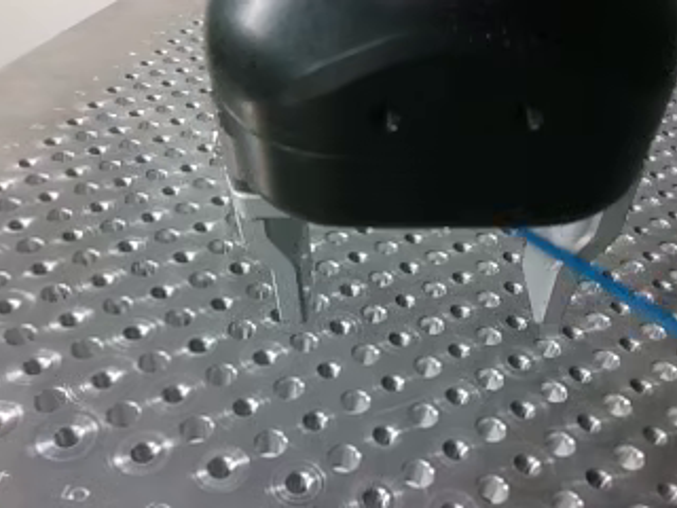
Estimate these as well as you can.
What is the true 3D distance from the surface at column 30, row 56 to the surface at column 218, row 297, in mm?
About 222 millimeters
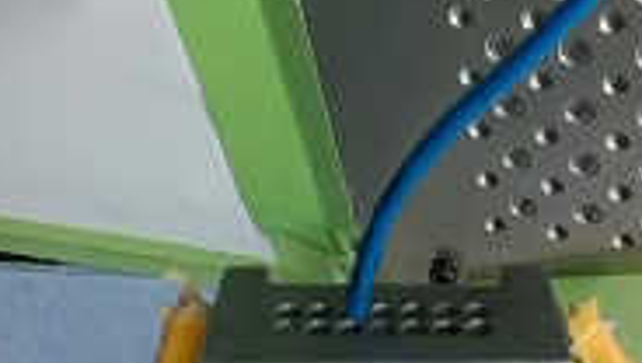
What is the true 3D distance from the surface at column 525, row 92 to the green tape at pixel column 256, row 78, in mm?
About 86 millimeters
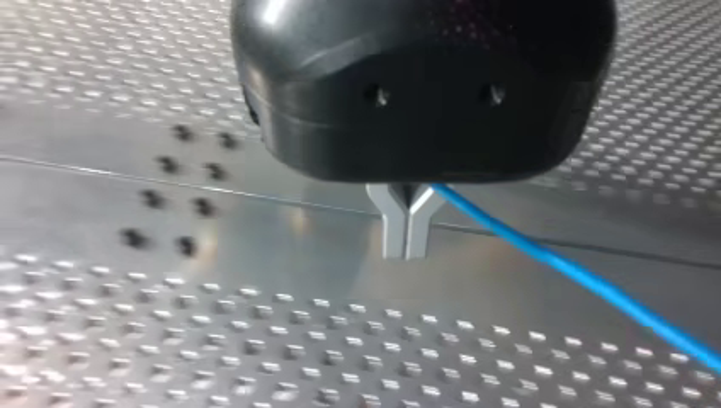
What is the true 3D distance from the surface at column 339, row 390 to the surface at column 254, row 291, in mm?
About 72 millimeters
